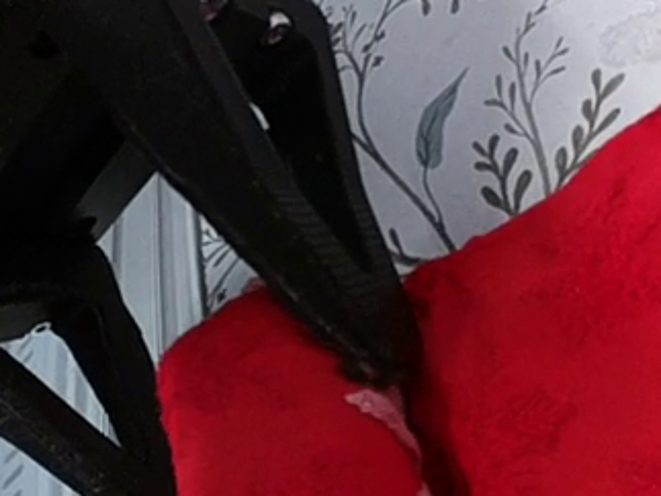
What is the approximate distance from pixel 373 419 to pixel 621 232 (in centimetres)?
4.7

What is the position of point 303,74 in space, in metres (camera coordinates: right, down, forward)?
(-0.005, -0.033, 0.129)

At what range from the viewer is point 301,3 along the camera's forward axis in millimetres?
126

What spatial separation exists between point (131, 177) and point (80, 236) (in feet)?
0.070

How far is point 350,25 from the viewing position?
0.690 feet

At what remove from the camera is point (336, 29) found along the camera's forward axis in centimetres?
21.6

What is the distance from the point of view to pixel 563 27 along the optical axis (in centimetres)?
14.5

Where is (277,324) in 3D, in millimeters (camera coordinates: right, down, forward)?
(-8, 12, 105)

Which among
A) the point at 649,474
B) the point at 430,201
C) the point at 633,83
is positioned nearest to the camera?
the point at 649,474

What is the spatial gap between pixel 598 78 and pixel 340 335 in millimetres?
78

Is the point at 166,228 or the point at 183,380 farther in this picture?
the point at 166,228

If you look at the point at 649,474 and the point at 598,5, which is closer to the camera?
the point at 649,474

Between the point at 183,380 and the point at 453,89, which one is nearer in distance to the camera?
the point at 183,380

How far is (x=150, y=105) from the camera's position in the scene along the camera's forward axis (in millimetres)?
92

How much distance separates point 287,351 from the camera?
0.329ft

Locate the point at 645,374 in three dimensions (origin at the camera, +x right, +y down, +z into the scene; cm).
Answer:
(4.3, 1.7, 8.7)

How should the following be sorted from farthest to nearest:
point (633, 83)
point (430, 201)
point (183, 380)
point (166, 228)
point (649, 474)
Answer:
point (166, 228), point (430, 201), point (633, 83), point (183, 380), point (649, 474)

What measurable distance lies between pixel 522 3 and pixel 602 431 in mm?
111

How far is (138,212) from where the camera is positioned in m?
0.256

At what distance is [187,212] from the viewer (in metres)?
0.227

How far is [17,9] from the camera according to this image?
0.093m

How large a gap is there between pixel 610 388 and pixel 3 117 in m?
0.106
